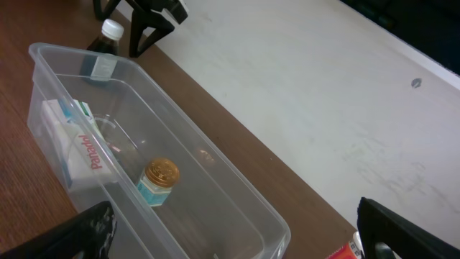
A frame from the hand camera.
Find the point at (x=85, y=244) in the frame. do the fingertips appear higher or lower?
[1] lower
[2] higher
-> [2] higher
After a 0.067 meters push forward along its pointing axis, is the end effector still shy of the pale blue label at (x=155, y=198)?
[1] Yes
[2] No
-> [1] Yes
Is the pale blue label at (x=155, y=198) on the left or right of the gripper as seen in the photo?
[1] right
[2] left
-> [2] left
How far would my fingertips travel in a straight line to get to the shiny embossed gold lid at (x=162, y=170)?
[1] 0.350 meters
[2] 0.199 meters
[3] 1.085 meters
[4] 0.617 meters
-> [2] 0.199 meters
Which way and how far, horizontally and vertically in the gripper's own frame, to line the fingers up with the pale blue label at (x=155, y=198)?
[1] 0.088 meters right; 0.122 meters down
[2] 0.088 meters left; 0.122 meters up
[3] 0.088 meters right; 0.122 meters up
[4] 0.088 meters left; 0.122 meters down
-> [4] 0.088 meters left; 0.122 meters down
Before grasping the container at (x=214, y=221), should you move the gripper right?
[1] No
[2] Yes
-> [1] No
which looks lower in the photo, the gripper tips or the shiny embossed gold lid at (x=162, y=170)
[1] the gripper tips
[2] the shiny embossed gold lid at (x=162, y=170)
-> [1] the gripper tips
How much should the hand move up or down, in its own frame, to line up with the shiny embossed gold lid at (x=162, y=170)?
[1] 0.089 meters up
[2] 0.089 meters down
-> [2] 0.089 meters down
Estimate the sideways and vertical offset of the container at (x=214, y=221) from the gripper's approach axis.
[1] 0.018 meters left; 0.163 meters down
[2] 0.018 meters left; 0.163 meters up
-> [1] 0.018 meters left; 0.163 meters down
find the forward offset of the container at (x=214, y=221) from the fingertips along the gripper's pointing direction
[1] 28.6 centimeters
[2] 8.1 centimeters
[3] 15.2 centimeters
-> [3] 15.2 centimeters
